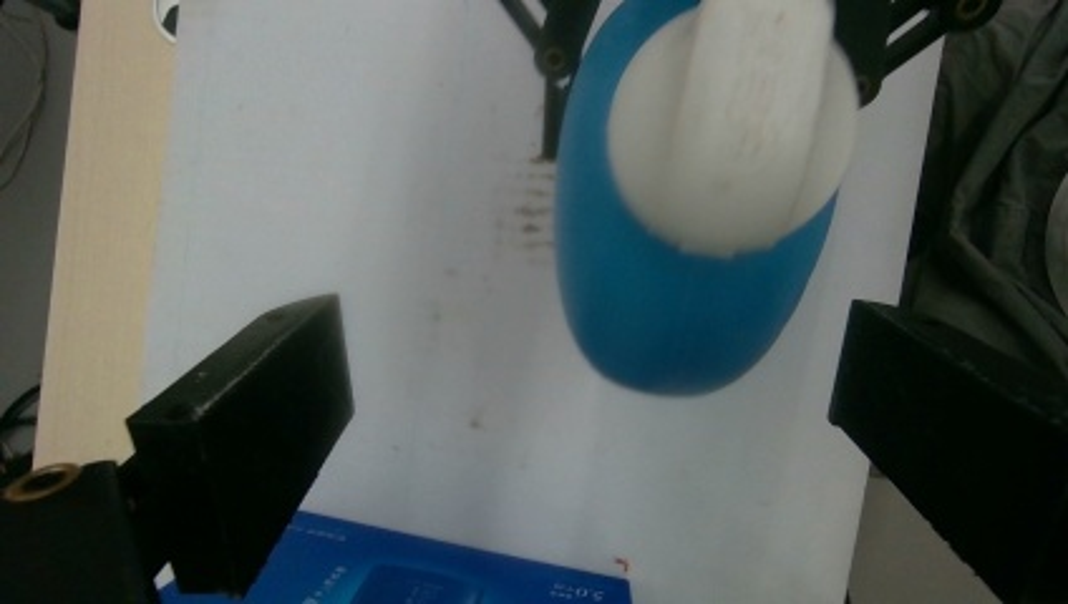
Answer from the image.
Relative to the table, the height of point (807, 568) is 0 mm.
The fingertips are 248 mm off the table.
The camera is 361 mm above the table.
